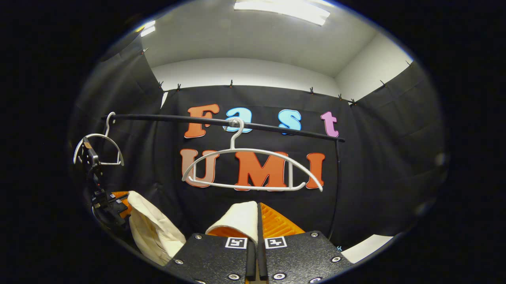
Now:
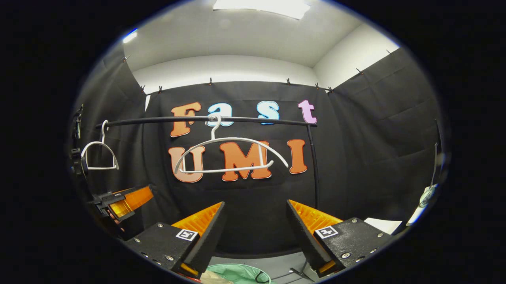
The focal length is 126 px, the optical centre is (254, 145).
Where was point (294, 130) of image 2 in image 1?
[314, 143]
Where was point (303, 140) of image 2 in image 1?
[323, 154]
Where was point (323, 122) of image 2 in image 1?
[345, 136]
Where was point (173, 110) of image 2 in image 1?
[190, 110]
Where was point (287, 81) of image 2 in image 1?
[310, 90]
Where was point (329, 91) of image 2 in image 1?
[352, 104]
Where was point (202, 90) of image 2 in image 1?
[222, 92]
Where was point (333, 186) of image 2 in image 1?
[346, 204]
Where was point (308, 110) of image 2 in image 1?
[330, 123]
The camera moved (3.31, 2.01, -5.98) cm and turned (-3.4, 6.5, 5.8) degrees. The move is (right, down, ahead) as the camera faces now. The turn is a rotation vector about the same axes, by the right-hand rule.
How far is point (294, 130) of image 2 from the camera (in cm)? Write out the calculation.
Same point in image 1: (314, 143)
Lens distortion: too large to triangulate
Depth by eye: about 104.6 cm
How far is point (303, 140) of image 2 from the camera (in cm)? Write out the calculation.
Same point in image 1: (323, 154)
Lens distortion: too large to triangulate
Depth by eye: about 103.2 cm
